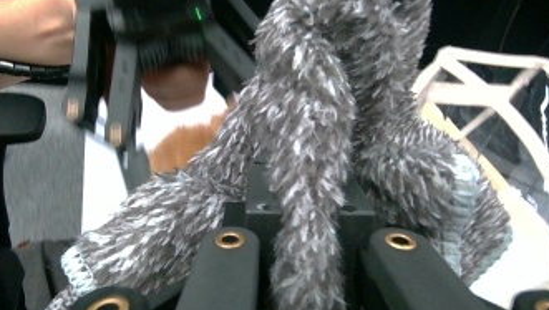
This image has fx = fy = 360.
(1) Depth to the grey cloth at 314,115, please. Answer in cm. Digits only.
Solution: 8.5
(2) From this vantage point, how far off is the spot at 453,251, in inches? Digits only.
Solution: 4.0
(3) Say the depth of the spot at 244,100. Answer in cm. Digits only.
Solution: 10.2
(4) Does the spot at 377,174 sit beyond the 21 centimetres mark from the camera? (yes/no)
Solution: No.
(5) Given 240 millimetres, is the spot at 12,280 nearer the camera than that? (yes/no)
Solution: No.
